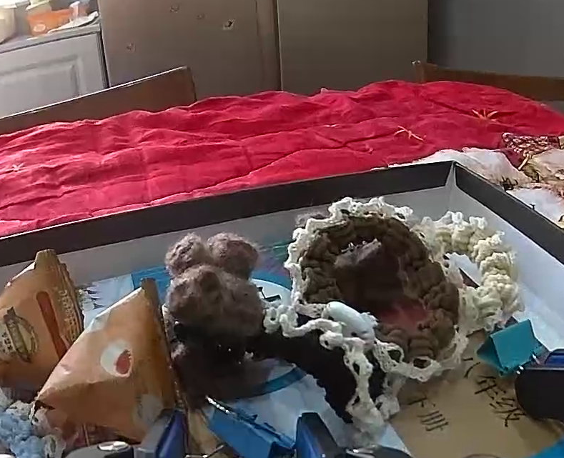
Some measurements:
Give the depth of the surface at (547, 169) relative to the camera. Approximately 39.8 centimeters
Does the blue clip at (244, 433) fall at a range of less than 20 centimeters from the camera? Yep
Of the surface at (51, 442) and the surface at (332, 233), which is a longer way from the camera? The surface at (332, 233)
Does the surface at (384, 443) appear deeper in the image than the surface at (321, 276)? Nope
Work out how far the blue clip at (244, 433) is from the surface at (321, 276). Approximately 6.7 centimeters
